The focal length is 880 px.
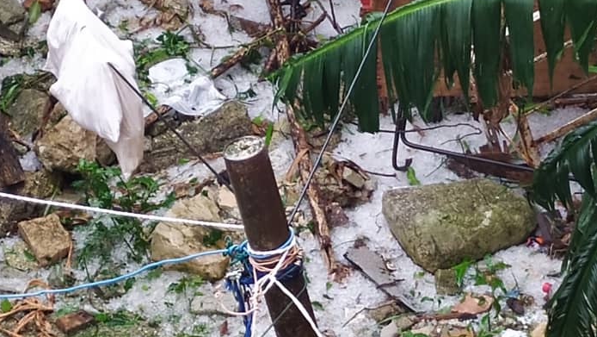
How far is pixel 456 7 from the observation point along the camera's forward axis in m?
2.40

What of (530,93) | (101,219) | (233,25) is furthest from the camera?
(233,25)

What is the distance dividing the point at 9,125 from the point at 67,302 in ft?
4.64

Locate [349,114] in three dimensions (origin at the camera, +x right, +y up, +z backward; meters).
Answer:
(0.27, 0.29, -4.64)

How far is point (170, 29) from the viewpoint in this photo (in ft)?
18.5

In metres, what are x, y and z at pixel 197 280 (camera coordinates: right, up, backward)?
(-0.48, -0.54, -4.24)

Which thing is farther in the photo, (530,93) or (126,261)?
(126,261)

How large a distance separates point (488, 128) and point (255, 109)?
1506 millimetres

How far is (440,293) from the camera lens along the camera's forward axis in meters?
4.03

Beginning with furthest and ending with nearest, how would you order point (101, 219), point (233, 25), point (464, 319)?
point (233, 25) → point (101, 219) → point (464, 319)

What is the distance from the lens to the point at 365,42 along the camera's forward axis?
2.45m

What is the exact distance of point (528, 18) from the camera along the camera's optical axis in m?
2.35

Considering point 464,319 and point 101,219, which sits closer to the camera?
point 464,319

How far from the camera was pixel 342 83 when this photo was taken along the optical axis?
8.67ft

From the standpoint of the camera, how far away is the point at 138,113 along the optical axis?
401cm

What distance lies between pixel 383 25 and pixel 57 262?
2565 mm

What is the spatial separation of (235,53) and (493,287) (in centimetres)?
230

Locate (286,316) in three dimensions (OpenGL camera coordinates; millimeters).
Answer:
(-30, -355, -2109)

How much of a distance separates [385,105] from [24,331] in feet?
7.29

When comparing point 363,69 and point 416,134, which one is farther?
point 416,134

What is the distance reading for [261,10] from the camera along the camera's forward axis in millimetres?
5729

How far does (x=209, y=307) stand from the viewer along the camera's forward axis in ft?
13.4

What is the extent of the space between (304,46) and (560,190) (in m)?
2.60
